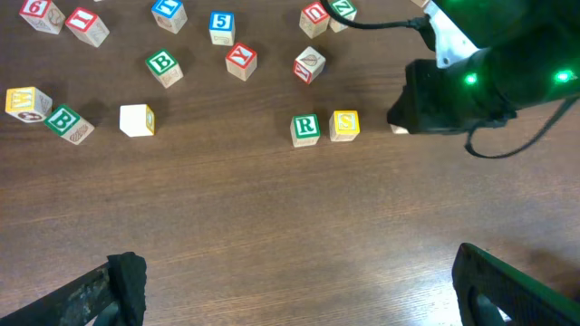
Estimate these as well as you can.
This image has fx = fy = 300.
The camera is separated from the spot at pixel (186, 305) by 32.2 centimetres.
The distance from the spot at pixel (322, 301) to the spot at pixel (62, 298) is 31.3 centimetres.
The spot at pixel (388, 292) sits 34.5 centimetres from the camera.
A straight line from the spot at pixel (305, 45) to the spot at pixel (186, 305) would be 37.0 centimetres long.
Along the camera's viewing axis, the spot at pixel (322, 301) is 33.6 centimetres out.
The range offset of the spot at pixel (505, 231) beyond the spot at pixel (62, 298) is 31.4 centimetres.
